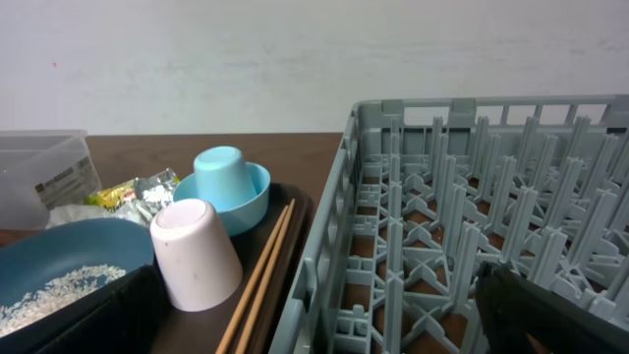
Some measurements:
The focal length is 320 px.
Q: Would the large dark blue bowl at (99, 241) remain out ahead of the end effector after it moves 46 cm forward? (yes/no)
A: no
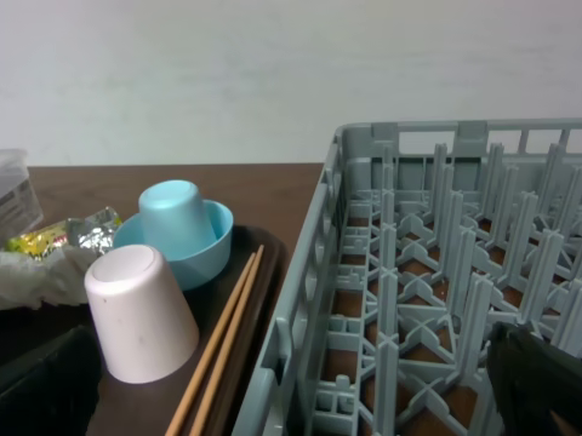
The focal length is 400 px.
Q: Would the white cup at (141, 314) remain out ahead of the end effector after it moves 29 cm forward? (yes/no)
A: no
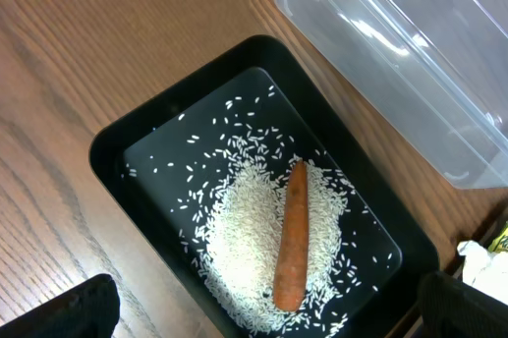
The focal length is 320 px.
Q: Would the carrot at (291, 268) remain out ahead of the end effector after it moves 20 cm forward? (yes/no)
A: no
